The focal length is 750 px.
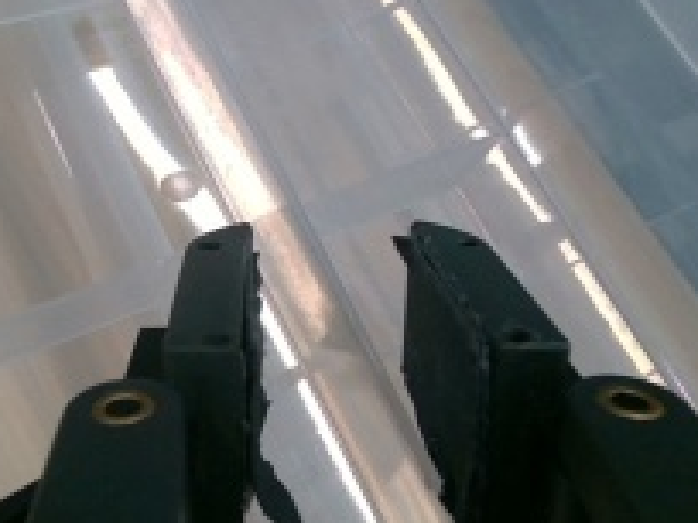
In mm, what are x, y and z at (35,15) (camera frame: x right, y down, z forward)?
(-137, -108, 308)

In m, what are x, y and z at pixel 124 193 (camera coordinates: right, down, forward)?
(-0.091, -0.028, 0.292)

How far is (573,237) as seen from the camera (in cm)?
34.8

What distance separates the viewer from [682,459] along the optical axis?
6.6 cm

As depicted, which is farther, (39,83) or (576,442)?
(39,83)

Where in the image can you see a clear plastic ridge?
(299, 299)

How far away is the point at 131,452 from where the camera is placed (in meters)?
0.06

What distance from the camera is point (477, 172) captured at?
1.129 ft

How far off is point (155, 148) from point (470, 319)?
24.6 centimetres

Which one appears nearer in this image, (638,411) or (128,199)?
(638,411)

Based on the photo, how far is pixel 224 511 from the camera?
7.8 cm

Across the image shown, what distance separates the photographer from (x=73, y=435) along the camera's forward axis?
6.5 cm

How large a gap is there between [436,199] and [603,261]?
0.08m

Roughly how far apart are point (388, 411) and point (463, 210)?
0.320 ft

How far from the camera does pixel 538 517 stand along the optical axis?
8.2cm

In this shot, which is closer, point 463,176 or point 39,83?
point 39,83

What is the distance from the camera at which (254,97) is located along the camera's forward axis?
322 mm

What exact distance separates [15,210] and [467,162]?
196 mm
